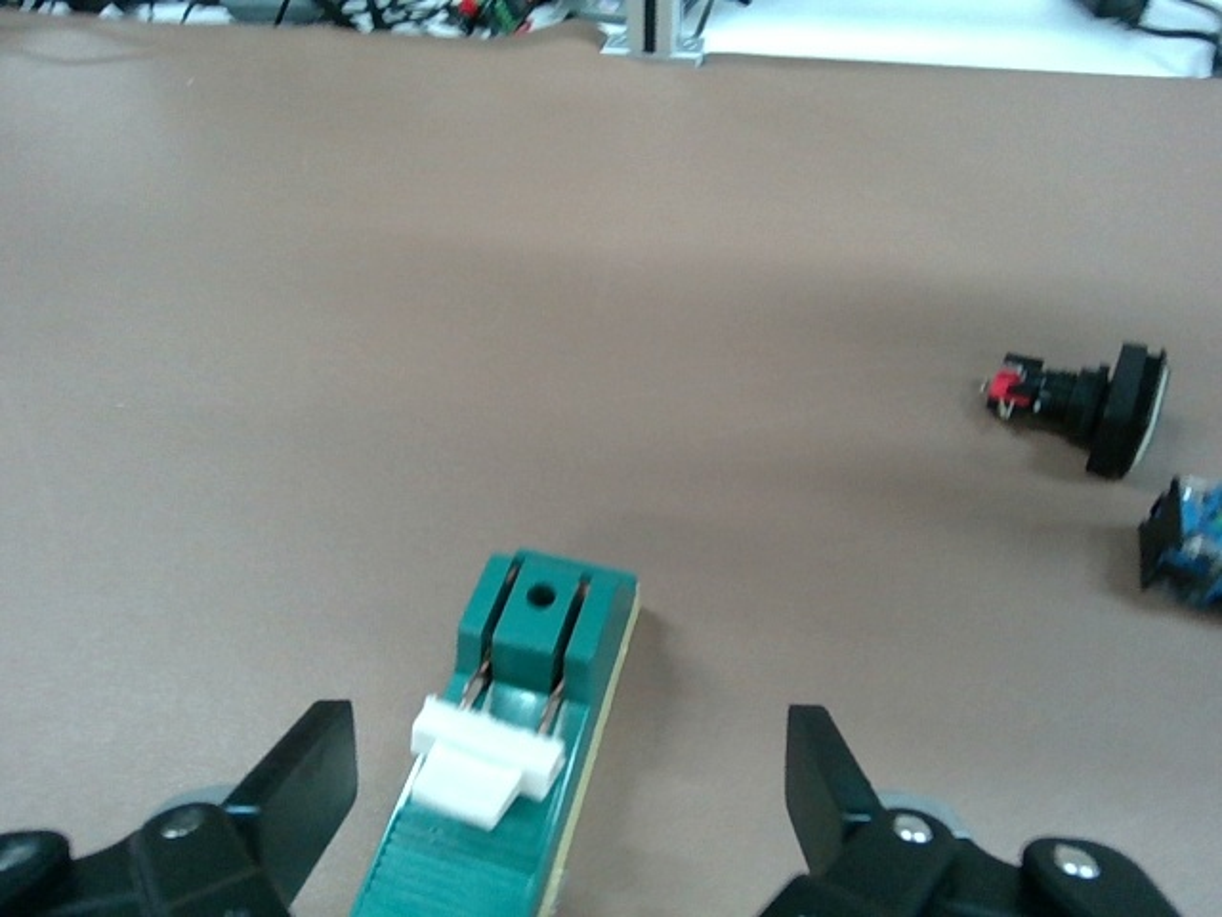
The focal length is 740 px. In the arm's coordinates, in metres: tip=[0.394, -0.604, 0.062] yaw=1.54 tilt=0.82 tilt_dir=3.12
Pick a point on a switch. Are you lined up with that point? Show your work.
Switch: at (468, 768)
Spot straight below the gripper: (585, 835)
Error right in the image ≈ -0.027 m
Error up in the image ≈ 0.003 m
Image right, in the arm's axes = (cos(yaw), sin(yaw)) = (cos(1.54), sin(1.54)) = (0.031, 1.000)
Image up, in the arm's axes = (-sin(yaw), cos(yaw)) = (-1.000, 0.031)
Move = error right * image right + error up * image up = -0.027 * (0.031, 1.000) + 0.003 * (-1.000, 0.031) = (-0.004, -0.027) m
Goal = tip + move = (0.394, -0.604) + (-0.004, -0.027) = (0.390, -0.631) m
Length of the move = sqrt((-0.004)^2 + (-0.027)^2) = 0.027 m
Lined up (within 0.02 m)? 0.027 >= 0.02, so no
